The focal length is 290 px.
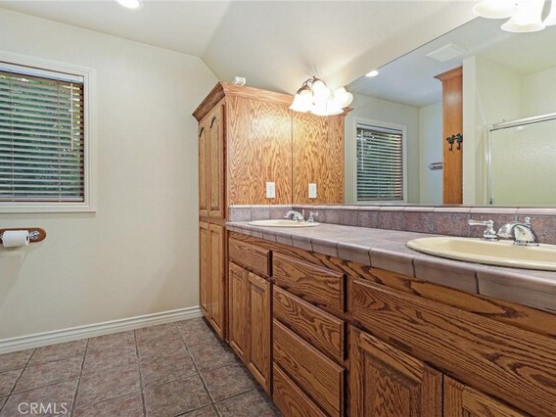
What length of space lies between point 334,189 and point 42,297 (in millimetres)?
2314

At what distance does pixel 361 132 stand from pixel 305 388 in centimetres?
142

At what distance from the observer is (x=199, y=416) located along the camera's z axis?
1.47 meters

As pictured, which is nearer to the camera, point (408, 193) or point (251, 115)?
point (408, 193)

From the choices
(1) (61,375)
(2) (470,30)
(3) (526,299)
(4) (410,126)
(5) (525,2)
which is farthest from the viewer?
(1) (61,375)

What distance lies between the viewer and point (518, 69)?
3.26ft

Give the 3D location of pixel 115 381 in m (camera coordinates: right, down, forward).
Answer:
(-0.96, 1.02, 1.78)

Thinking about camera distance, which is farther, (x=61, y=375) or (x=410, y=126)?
(x=61, y=375)

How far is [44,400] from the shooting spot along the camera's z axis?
5.32 feet

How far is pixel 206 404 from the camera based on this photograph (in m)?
1.55

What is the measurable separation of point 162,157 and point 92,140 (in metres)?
0.51

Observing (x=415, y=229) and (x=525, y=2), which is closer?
(x=525, y=2)

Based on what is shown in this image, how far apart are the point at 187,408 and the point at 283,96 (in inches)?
82.3

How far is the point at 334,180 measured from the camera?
210 centimetres

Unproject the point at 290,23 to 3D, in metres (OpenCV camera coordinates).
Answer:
(0.08, -1.17, 1.84)

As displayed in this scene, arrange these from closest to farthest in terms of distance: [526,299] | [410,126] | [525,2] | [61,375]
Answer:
[526,299] < [525,2] < [410,126] < [61,375]

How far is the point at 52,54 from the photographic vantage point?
2.29 meters

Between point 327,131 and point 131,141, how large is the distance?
1.63 meters

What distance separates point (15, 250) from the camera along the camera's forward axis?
219 centimetres

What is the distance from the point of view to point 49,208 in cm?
226

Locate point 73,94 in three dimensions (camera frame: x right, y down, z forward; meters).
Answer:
(-1.60, -0.90, 2.37)

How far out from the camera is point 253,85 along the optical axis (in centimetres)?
250

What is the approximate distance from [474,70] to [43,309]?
3082mm
